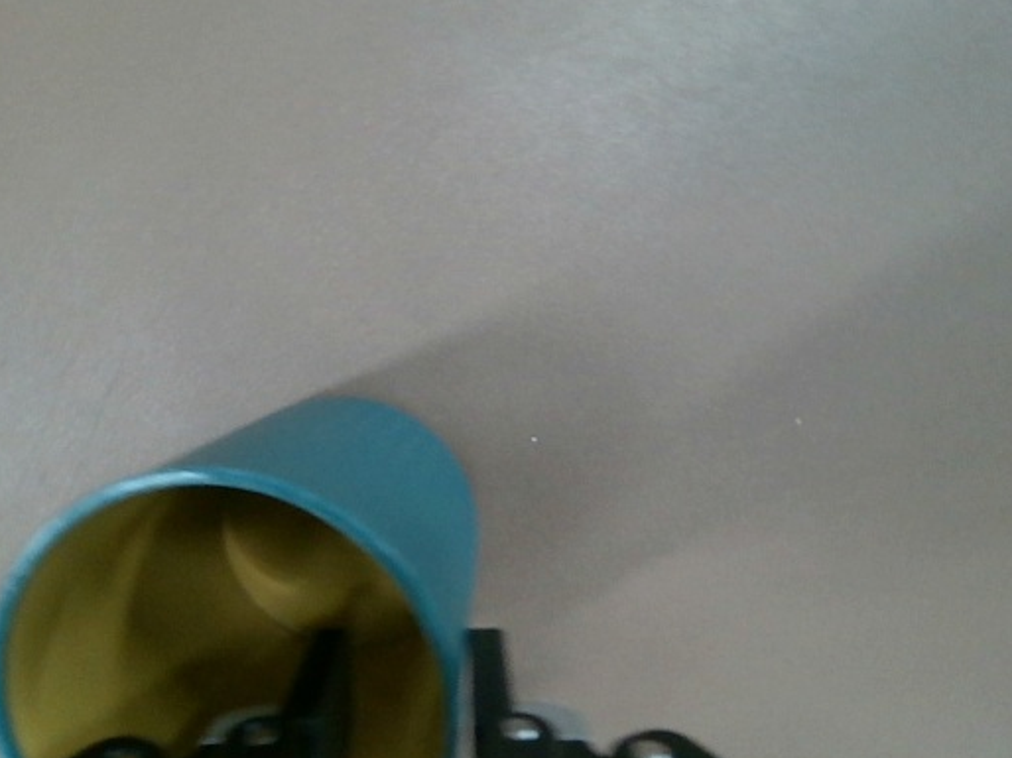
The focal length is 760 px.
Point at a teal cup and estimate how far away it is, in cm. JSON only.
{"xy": [164, 607], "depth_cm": 17.3}
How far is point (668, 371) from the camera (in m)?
0.20
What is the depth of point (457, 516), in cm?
17.7
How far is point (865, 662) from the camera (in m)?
0.21
